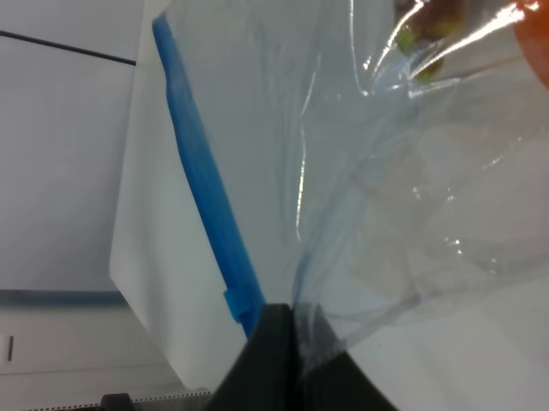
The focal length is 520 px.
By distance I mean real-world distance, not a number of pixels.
What's the straight distance from point (67,91) over to point (481,322)? Don't use digits. -> six hundred sixty-one millimetres
i need the depth for point (67,91)
Don't use digits. -> seven hundred thirty-two millimetres
Point (165,354) vs point (481,322): is the first one farther from the camera? -> yes
which one closer to camera, point (146,52) or point (495,249)? -> point (495,249)
How distant is point (495,249) from point (39,266)? Don't use digits. -> six hundred ninety-six millimetres
